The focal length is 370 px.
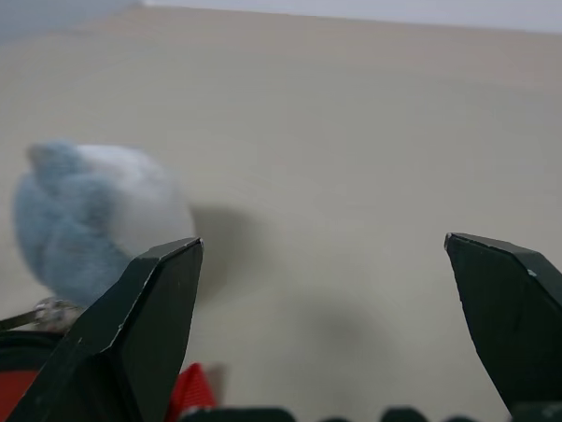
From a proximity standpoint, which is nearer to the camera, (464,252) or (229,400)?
(464,252)

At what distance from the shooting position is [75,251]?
133 mm

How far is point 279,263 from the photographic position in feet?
0.64

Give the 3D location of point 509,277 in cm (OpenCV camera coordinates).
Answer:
(4.7, 1.4, 7.5)

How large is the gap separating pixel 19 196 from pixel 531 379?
0.17m

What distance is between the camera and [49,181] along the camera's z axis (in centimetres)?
12.6

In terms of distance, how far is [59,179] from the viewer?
125 mm

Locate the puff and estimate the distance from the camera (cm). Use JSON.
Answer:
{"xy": [90, 219], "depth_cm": 12.6}

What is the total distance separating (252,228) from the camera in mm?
217

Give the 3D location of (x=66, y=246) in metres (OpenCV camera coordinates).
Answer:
(-0.078, 0.013, 0.133)

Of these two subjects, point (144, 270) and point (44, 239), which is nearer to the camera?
point (144, 270)

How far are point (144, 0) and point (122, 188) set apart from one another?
81.5cm

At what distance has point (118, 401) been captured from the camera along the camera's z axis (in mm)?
60

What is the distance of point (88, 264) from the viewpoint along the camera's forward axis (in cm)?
13.6

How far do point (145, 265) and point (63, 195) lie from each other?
71 mm

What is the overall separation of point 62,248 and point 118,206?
0.088 ft

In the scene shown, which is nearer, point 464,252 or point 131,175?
point 464,252

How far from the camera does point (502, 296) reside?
0.08m
